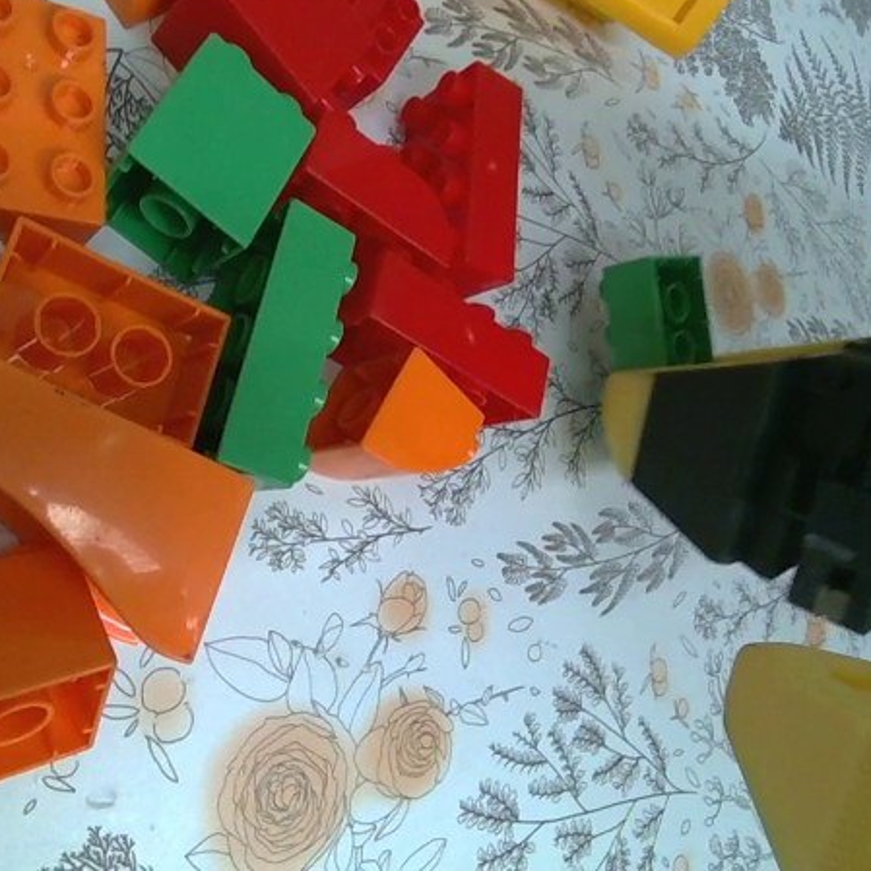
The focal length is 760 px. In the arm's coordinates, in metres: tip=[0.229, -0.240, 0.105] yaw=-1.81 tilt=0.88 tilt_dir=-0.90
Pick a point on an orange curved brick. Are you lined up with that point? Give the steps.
Orange curved brick: pixel (148, 513)
Going straight down, the gripper lands at: (163, 644)
Gap right in the image ≈ -0.005 m
Gap up in the image ≈ 0.024 m
Image right, in the arm's axes = (cos(yaw), sin(yaw)) = (cos(-1.81), sin(-1.81)) = (-0.237, -0.972)
Image up, in the arm's axes = (-sin(yaw), cos(yaw)) = (0.972, -0.237)
Move = gap right · image right + gap up · image up = -0.005 · (-0.237, -0.972) + 0.024 · (0.972, -0.237) = (0.025, -0.001) m
New position = tip + move = (0.229, -0.240) + (0.025, -0.001) = (0.254, -0.241) m
Length of the move = √(0.025² + (-0.001)²) = 0.025 m
Lined up (within 0.02 m)? 0.025 ≥ 0.02, so no
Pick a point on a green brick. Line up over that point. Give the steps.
Green brick: pixel (652, 297)
Going straight down, the gripper lands at: (163, 644)
Gap right in the image ≈ 0.168 m
Gap up in the image ≈ 0.100 m
Image right, in the arm's axes = (cos(yaw), sin(yaw)) = (cos(-1.81), sin(-1.81)) = (-0.237, -0.972)
Image up, in the arm's axes = (-sin(yaw), cos(yaw)) = (0.972, -0.237)
Move = gap right · image right + gap up · image up = 0.168 · (-0.237, -0.972) + 0.100 · (0.972, -0.237) = (0.057, -0.187) m
New position = tip + move = (0.229, -0.240) + (0.057, -0.187) = (0.286, -0.427) m
Length of the move = √(0.057² + (-0.187)²) = 0.195 m
Lined up before moving (within 0.02 m)? 0.195 ≥ 0.02, so no
